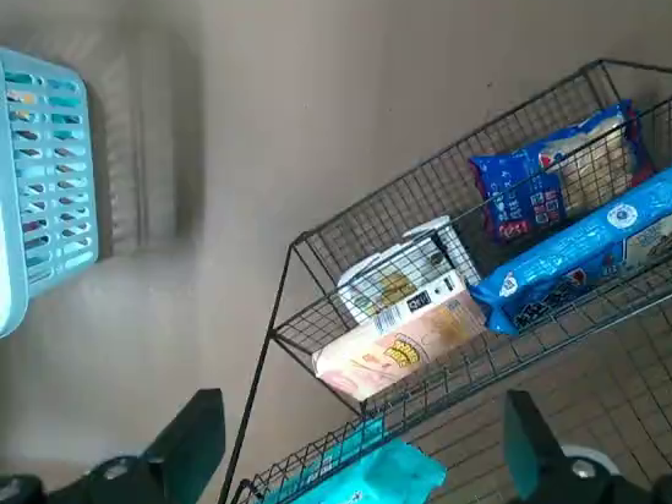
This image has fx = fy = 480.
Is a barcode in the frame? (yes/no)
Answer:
yes
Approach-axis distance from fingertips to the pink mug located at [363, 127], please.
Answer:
I don't see the pink mug anywhere in the frame.
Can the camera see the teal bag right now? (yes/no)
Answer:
yes
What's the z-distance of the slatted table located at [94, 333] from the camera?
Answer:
I can't tell, because I don't see any slatted table.
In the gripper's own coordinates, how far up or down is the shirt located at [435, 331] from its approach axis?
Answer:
No shirt in view, so I can't say.
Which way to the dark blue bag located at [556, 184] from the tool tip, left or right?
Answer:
right
